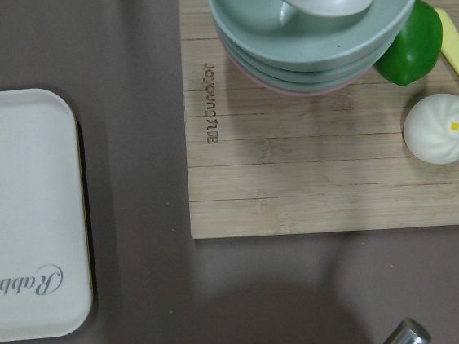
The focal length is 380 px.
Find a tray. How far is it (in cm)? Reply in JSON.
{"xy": [37, 218], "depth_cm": 34.5}
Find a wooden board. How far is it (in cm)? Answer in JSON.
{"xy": [326, 152], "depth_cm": 33.4}
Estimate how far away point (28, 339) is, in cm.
34.8
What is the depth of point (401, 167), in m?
0.337
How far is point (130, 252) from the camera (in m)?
0.348
